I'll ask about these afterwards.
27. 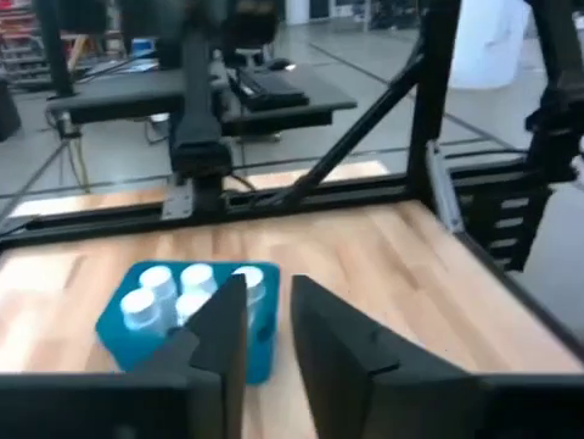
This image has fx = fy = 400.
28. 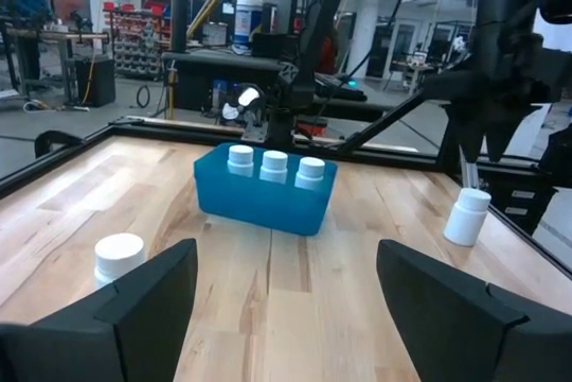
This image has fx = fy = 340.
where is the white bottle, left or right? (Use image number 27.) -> Left
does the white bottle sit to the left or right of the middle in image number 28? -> Right
